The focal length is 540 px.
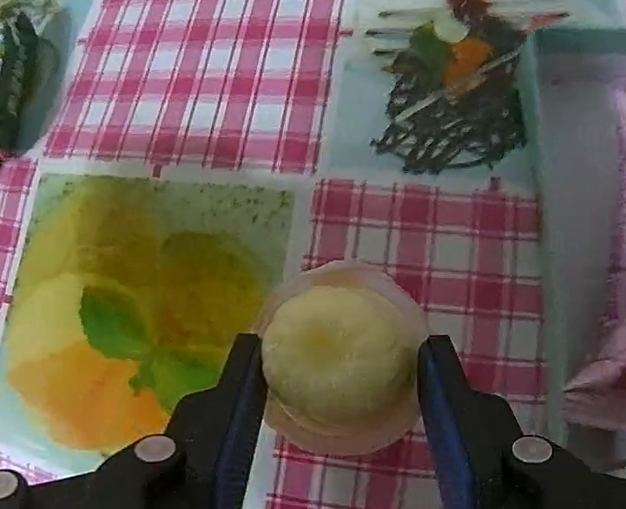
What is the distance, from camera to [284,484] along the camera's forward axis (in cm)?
15.9

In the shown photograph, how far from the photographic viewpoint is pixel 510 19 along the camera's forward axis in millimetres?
188

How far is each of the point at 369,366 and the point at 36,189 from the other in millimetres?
176

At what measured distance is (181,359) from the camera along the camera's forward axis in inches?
6.94

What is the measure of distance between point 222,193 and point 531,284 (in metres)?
0.111

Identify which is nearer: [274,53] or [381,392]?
[381,392]

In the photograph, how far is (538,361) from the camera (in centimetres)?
15.6

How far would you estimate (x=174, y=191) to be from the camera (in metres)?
0.193

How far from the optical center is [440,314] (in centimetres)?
16.5

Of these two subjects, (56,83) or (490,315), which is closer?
(490,315)

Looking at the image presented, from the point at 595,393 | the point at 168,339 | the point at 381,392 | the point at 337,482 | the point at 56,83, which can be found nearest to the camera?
the point at 381,392

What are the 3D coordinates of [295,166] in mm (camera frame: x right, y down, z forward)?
(-6, -31, 187)

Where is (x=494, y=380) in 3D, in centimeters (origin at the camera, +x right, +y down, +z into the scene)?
(5.6, 4.0, 15.7)

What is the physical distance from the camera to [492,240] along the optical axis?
168 mm

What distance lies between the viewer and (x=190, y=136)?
0.198 meters

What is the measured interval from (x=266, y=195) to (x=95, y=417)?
0.335ft

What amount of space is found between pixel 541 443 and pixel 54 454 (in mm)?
172

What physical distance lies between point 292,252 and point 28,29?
181 mm

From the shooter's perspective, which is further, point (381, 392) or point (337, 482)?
point (337, 482)

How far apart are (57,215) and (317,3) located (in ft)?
0.452

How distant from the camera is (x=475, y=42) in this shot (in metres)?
0.188

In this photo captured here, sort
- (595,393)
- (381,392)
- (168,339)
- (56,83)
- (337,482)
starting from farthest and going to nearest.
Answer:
(56,83) → (168,339) → (337,482) → (595,393) → (381,392)

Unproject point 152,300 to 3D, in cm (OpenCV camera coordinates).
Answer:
(-5.7, 1.7, 18.4)
